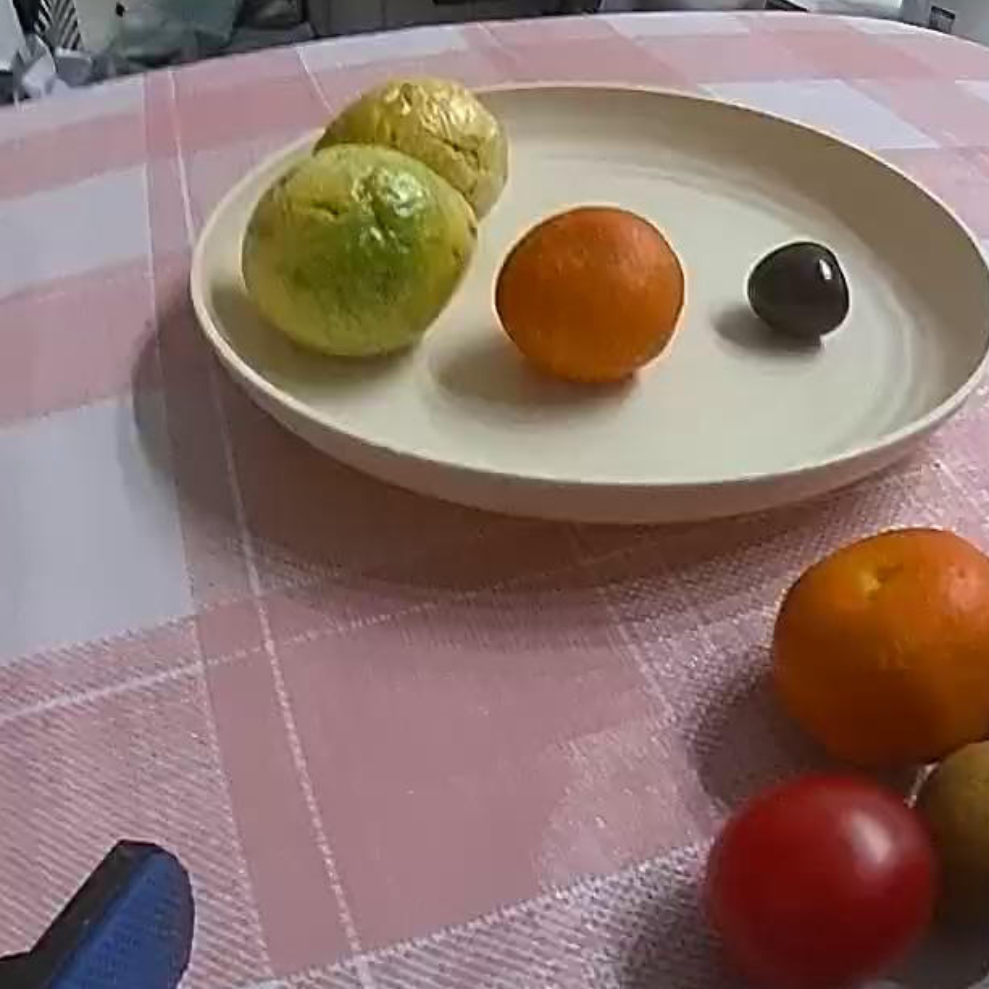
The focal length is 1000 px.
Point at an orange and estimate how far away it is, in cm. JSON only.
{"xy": [902, 638], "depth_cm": 14.1}
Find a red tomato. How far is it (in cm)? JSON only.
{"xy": [822, 878], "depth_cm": 12.2}
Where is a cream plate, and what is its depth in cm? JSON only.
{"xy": [741, 418], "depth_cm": 21.9}
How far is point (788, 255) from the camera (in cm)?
23.2
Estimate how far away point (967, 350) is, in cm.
21.9
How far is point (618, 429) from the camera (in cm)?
21.4
